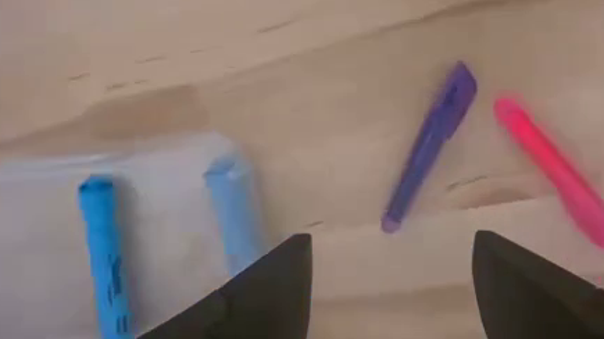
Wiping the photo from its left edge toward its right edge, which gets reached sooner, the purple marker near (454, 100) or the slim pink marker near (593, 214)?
the purple marker

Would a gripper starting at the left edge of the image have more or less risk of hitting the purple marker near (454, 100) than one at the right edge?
less

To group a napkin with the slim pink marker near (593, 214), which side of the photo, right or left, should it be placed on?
right

